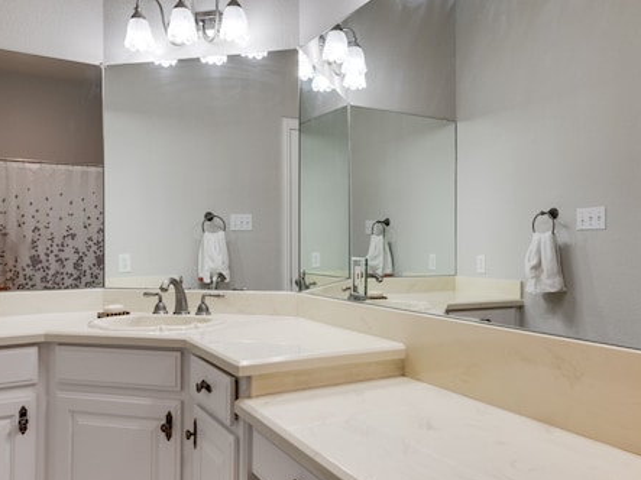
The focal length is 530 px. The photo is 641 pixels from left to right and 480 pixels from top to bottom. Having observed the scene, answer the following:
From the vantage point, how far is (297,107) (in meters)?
2.41

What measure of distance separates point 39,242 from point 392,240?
155 cm

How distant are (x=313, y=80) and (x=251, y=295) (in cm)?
96

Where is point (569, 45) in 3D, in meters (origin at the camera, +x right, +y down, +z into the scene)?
(0.51, -0.40, 1.10)

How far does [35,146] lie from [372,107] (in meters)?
1.47

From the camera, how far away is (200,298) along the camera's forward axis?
232cm

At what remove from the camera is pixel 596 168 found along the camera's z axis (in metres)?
1.03

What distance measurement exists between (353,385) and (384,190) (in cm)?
72

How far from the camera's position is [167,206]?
242 centimetres

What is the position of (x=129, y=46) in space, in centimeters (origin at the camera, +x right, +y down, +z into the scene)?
(-84, -85, 244)

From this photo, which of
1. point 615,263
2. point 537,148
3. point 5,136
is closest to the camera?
point 615,263

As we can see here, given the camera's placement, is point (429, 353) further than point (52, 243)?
No

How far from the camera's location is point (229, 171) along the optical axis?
2410 mm

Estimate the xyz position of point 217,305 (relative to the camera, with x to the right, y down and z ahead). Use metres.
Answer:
(-0.45, 0.29, 2.31)

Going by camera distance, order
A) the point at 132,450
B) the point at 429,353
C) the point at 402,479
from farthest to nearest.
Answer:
the point at 132,450
the point at 429,353
the point at 402,479

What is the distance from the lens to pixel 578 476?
0.79 m

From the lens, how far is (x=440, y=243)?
1.44 meters

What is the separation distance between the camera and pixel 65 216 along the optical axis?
2369 millimetres

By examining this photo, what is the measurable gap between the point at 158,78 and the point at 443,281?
1.70 metres

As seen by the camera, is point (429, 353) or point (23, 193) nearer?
point (429, 353)

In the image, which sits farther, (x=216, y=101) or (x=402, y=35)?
(x=216, y=101)

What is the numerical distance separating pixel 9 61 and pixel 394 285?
74.6 inches

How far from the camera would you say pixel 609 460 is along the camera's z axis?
2.80ft
